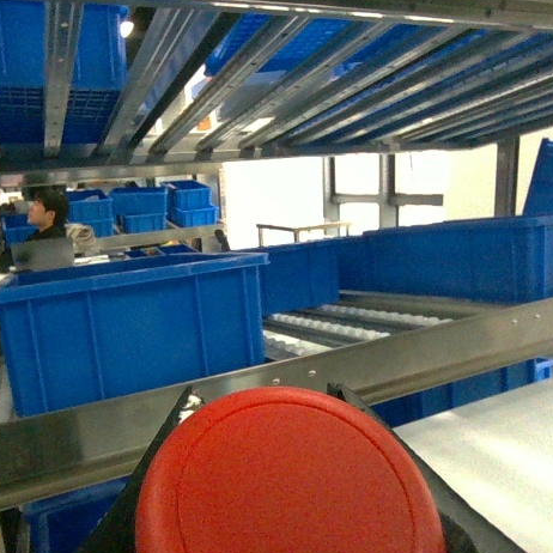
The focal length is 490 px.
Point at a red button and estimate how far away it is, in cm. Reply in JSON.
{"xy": [274, 479], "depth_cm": 6.3}
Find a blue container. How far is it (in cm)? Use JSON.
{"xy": [90, 333], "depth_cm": 57.1}
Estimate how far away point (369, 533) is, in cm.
6.5
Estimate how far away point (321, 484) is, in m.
0.062
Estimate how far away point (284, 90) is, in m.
0.965
